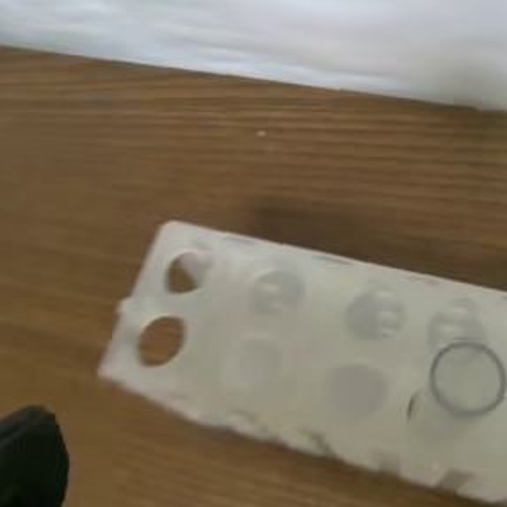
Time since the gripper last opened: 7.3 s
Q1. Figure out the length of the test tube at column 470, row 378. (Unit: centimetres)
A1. around 3.1 centimeters

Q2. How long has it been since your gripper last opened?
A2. It has been 7.3 s since my gripper last opened.

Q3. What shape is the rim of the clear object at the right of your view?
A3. The rim is round, like a ring.

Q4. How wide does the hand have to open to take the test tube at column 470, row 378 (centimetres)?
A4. 1.9 centimeters

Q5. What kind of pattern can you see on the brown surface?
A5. It has a streaky grain running across it in lighter and darker brown.

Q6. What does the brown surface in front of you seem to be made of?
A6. Wood, or a wood-look material

